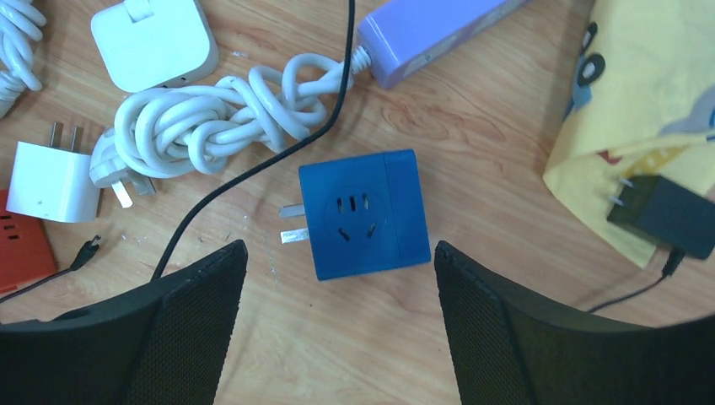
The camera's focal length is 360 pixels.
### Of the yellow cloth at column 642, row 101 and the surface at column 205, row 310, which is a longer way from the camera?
The yellow cloth at column 642, row 101

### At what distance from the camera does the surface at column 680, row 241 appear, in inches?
~8.4in

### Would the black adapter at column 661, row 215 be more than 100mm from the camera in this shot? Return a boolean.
True

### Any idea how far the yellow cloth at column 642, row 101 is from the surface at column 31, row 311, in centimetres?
~39.9cm

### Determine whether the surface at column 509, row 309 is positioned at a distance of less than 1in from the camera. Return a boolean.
False

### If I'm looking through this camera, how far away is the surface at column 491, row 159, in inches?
~9.3in

